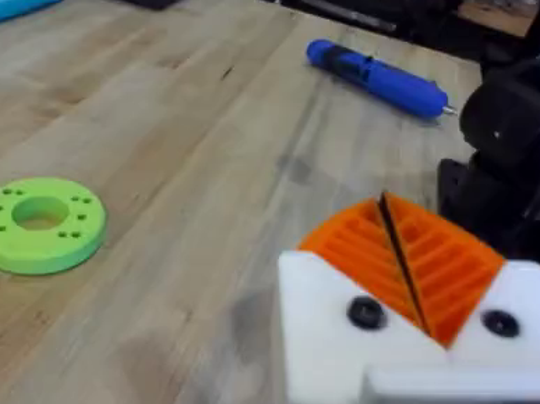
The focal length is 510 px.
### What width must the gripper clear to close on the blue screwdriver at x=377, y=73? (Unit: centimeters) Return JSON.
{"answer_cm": 4.4}

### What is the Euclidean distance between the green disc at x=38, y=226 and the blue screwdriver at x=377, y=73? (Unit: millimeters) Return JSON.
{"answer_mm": 462}

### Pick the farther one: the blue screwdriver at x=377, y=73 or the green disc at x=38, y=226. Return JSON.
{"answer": "blue screwdriver"}

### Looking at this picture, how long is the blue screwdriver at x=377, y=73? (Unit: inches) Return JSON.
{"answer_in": 8.2}

